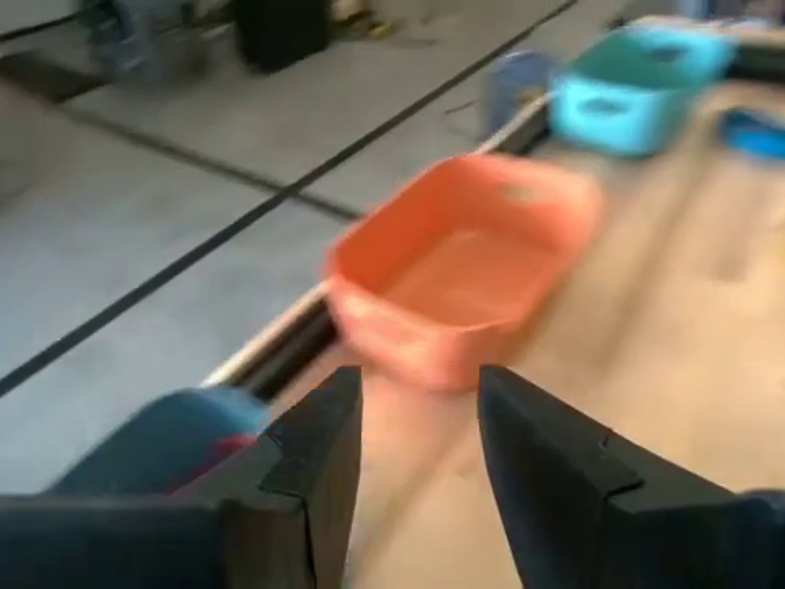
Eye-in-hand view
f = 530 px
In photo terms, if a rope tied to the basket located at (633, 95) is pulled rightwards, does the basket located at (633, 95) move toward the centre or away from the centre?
Away from the centre
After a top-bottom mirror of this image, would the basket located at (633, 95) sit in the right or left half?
Right
